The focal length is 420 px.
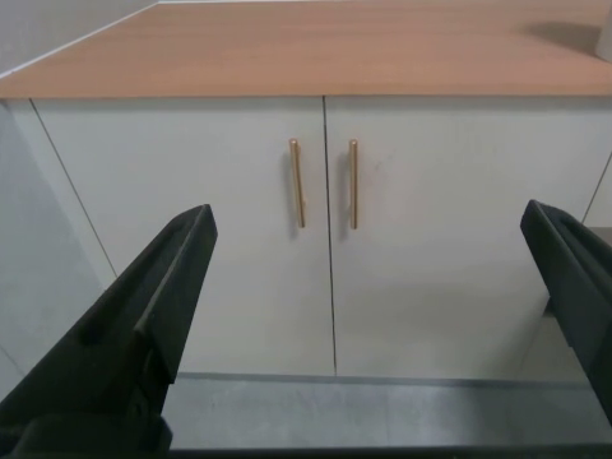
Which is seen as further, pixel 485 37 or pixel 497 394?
pixel 497 394

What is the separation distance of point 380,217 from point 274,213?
17.4 cm

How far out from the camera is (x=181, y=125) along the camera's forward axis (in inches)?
23.72

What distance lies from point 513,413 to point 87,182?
1064mm

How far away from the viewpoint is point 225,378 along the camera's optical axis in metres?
1.134

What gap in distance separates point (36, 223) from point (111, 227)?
108 millimetres

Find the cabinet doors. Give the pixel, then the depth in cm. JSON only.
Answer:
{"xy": [445, 230], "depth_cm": 66.9}

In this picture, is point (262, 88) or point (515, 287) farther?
point (515, 287)

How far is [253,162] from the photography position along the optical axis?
2.063 feet

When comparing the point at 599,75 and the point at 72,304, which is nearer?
the point at 599,75

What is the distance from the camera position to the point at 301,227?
2.144 feet

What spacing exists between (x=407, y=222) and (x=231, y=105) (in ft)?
1.070

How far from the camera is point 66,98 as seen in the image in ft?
1.936

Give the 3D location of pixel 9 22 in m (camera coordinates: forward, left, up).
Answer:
(0.632, 0.431, 0.303)

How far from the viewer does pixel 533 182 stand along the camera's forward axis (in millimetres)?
596

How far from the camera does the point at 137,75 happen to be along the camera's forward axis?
0.598 m

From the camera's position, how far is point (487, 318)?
2.616 feet

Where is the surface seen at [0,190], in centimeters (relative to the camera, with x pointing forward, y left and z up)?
(61.3, 43.2, 5.5)
